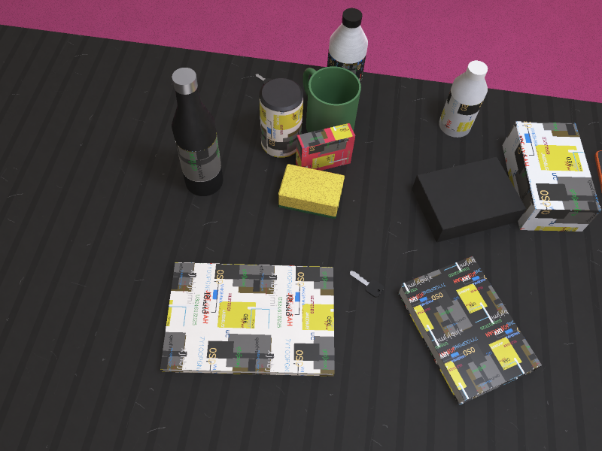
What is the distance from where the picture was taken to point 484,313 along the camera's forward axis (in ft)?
2.638

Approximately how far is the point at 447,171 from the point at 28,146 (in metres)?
0.677

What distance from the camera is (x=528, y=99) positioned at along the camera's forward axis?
104.2cm

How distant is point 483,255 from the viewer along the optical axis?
0.880 m

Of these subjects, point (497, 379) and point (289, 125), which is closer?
point (497, 379)

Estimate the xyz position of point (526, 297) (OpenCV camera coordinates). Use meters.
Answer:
(0.328, 0.105, 0.848)

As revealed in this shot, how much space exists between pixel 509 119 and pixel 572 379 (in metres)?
0.456

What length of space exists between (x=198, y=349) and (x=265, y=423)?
13.1 centimetres

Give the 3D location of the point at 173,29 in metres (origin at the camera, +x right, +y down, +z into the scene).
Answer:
(-0.460, -0.708, 2.103)

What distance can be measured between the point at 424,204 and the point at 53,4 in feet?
6.035

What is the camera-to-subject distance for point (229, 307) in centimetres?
81.0

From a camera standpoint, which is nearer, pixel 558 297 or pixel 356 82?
pixel 558 297

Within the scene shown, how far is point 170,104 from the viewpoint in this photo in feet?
3.304

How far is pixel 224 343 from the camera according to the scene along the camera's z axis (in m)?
0.784

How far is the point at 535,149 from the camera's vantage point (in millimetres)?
905

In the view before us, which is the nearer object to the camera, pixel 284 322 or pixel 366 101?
pixel 284 322

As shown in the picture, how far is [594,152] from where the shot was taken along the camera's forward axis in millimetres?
986
